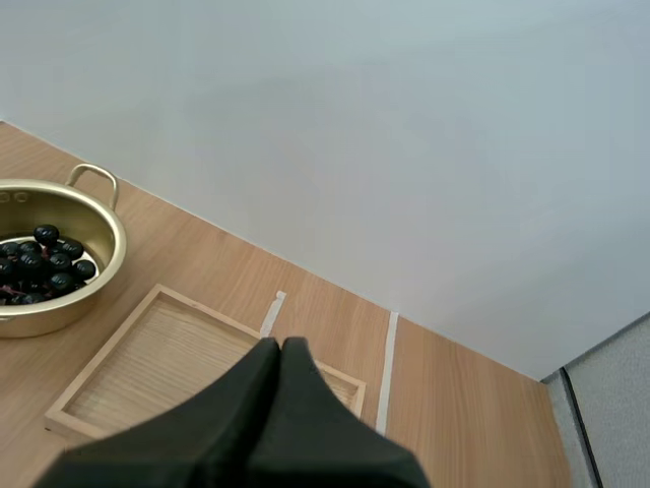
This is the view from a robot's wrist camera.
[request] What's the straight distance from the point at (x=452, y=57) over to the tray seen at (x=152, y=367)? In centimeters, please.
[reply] 41.3cm.
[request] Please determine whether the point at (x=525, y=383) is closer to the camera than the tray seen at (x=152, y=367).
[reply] Nope.
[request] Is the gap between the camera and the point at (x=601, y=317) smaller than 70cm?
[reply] Yep.
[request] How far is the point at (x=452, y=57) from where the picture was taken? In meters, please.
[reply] 0.367m.
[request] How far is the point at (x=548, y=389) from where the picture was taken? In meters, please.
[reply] 0.605m.
